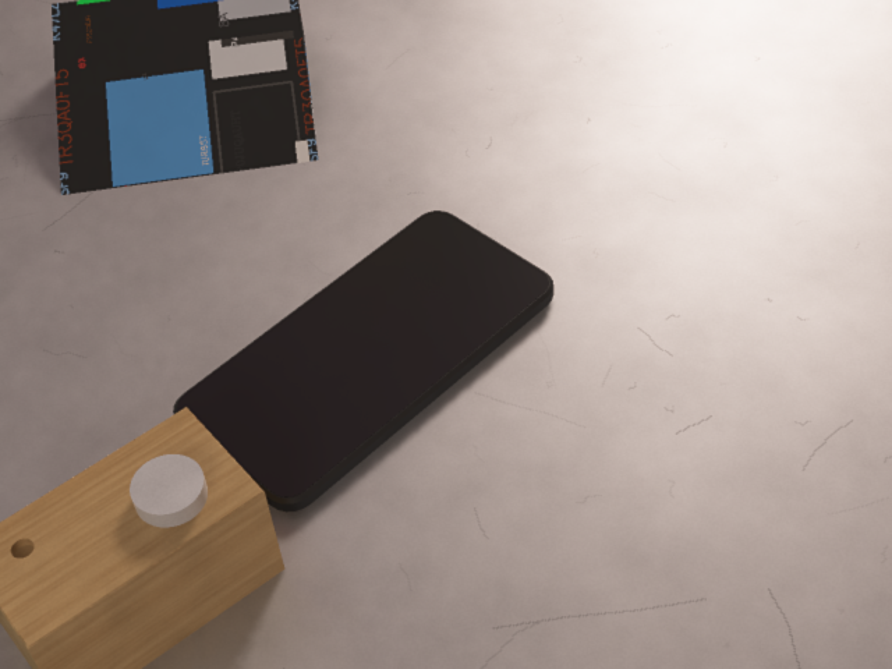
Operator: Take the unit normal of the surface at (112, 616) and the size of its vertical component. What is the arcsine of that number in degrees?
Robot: 0°
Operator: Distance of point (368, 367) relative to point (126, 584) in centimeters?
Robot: 15 cm
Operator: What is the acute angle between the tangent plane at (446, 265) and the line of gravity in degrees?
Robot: 90°
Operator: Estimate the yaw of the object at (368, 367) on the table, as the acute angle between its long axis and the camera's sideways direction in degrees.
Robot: 46°
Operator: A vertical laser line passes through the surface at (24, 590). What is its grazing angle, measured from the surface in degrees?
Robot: 90°
